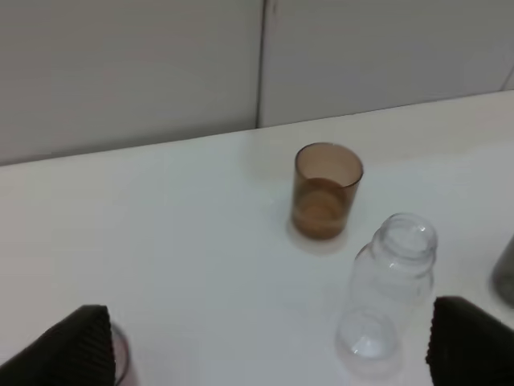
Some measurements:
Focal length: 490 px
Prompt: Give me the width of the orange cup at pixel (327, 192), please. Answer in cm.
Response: About 6.0 centimetres.

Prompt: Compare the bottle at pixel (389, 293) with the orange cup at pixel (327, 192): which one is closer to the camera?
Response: The bottle.

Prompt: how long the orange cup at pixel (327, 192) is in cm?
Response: About 10.0 centimetres.

